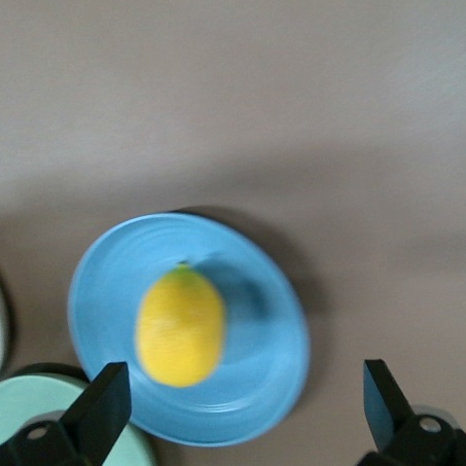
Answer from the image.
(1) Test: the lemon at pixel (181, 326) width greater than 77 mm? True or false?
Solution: false
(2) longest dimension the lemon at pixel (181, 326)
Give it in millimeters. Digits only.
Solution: 88
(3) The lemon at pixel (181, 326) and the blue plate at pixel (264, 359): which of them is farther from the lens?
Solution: blue plate
